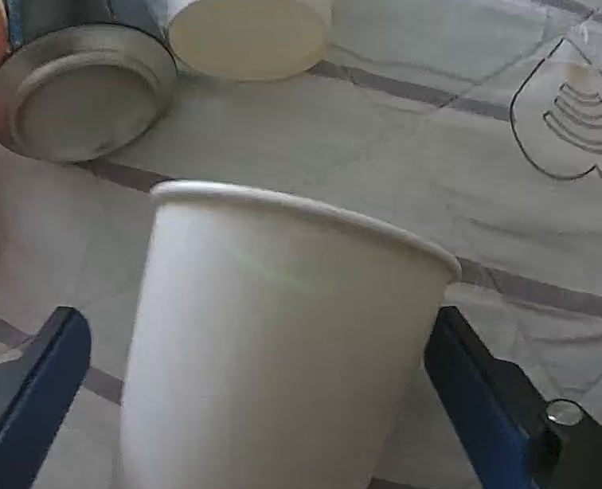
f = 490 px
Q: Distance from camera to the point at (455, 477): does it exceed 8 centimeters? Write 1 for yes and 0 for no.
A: 1
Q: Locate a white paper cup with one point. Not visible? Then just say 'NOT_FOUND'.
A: (265, 397)
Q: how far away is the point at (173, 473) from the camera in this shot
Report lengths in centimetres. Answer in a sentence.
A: The point at (173, 473) has a depth from the camera of 8.4 centimeters.
